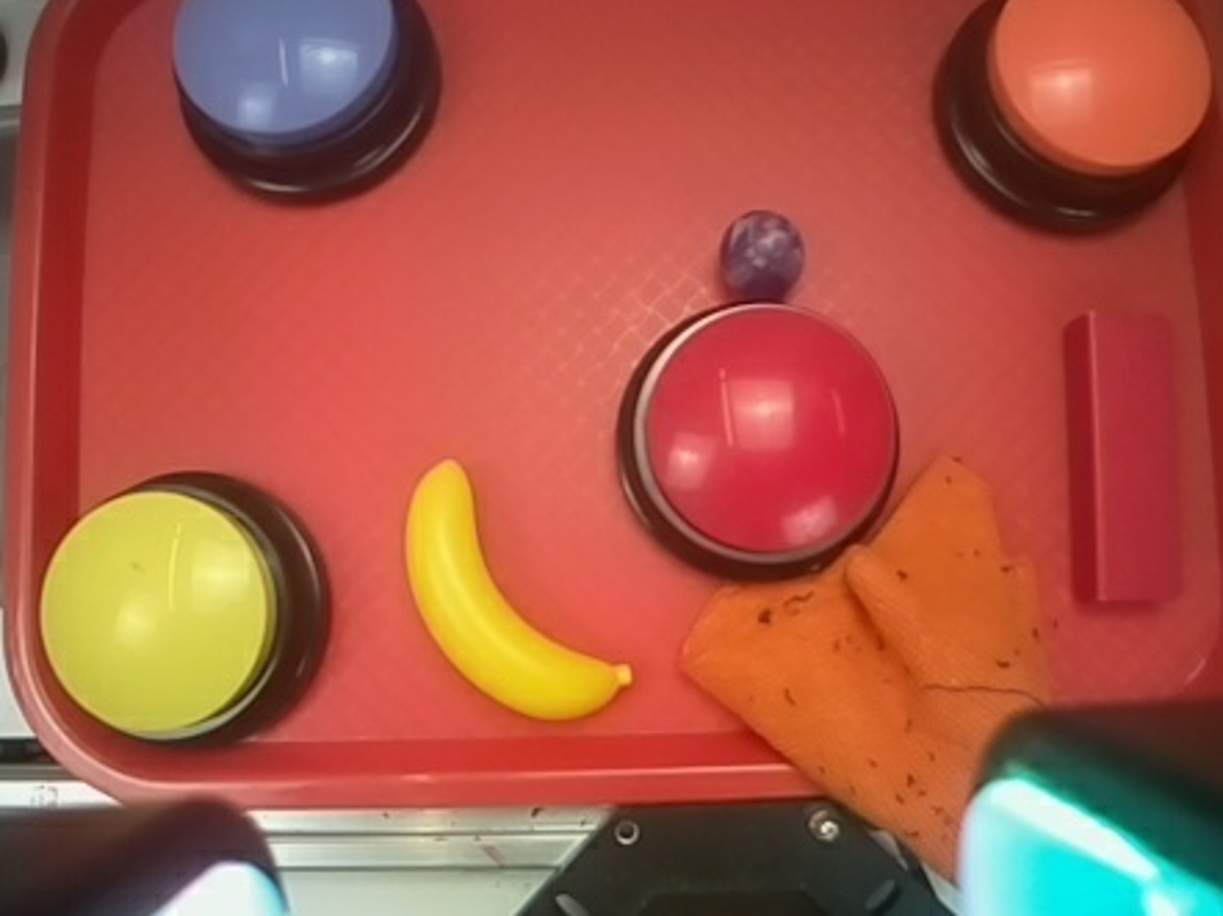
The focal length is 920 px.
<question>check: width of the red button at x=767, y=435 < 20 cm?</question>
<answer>yes</answer>
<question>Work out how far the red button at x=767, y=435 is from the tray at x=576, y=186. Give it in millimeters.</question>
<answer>approximately 109 mm</answer>
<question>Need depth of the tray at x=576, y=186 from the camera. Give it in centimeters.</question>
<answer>approximately 29.8 cm</answer>
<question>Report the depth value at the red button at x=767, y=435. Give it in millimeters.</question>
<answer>approximately 263 mm</answer>
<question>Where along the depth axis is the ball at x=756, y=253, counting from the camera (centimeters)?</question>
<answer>approximately 27.1 cm</answer>
